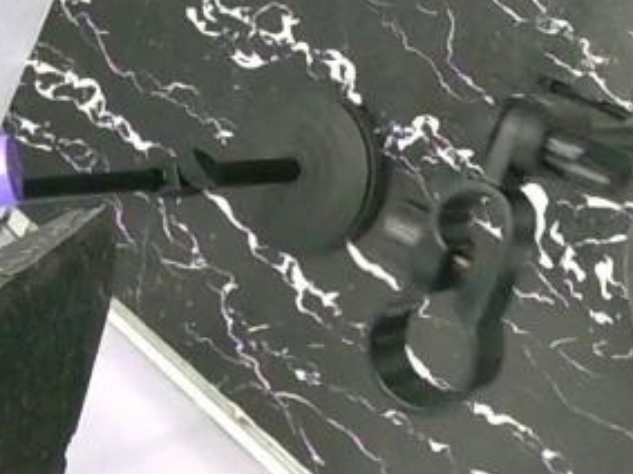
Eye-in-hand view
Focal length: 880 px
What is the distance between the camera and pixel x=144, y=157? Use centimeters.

66.8 centimeters

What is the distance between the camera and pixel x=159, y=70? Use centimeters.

65.2 centimeters

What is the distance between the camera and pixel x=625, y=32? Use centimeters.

47.3 centimeters

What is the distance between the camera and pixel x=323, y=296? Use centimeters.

59.6 centimeters

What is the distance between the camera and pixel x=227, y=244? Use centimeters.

63.4 centimeters

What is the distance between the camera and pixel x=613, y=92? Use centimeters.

48.1 centimeters

